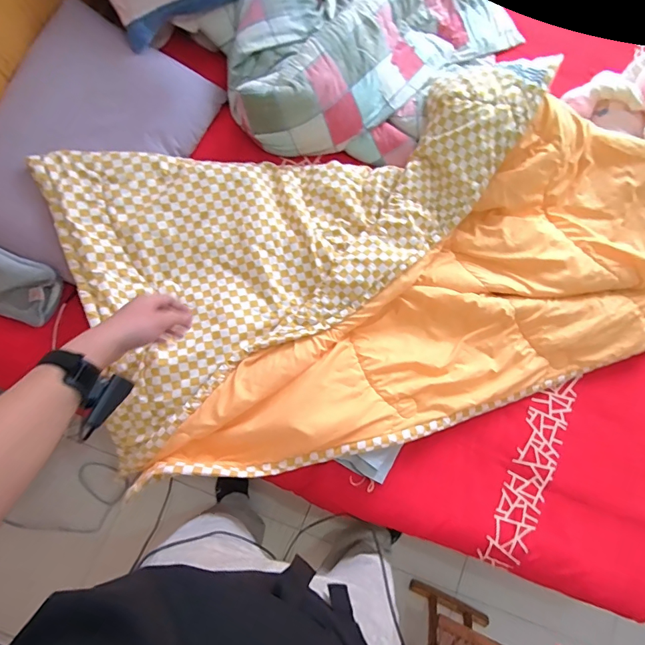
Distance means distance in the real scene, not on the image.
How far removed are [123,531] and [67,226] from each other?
101.1 centimetres

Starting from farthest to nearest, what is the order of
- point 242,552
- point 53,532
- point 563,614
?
point 563,614
point 53,532
point 242,552

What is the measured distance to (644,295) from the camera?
116.5 centimetres

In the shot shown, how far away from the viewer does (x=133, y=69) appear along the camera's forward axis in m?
1.167

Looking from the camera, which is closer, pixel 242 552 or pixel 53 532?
pixel 242 552

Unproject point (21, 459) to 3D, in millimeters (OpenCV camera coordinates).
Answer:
(-303, 139, 428)

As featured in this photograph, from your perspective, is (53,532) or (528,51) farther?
(528,51)

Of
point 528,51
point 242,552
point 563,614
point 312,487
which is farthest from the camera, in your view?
point 563,614

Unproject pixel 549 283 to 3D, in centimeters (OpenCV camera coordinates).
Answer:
(64.5, -10.9, 115.1)

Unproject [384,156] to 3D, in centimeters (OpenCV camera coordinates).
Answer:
(19.6, -50.7, 128.4)

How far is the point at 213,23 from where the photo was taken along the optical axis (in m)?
1.338

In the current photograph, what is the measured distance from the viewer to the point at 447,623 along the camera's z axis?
116.4cm

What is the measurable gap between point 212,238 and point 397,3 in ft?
3.372

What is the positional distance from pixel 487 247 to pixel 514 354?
0.324 metres

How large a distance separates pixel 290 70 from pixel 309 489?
1.142 meters

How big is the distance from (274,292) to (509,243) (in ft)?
2.272

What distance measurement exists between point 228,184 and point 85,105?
0.399 metres

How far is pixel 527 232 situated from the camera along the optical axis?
1.185 metres

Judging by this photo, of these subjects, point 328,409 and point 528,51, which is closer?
point 328,409

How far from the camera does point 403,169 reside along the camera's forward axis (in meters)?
1.214

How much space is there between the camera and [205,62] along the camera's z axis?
142.3 centimetres

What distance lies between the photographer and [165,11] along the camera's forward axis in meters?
1.261

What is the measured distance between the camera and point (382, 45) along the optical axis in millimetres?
1279
